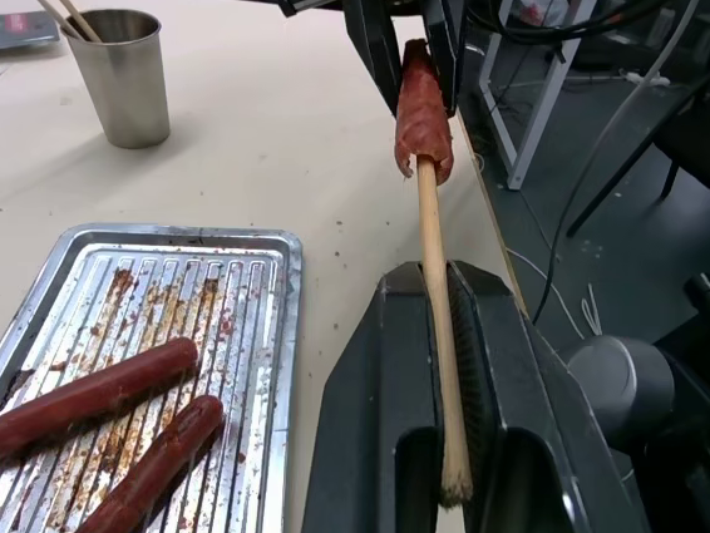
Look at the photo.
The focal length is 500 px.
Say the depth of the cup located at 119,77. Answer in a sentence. The camera is 0.344 m from the cup located at 119,77.
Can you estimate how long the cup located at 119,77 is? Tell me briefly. 0.099 m end to end.
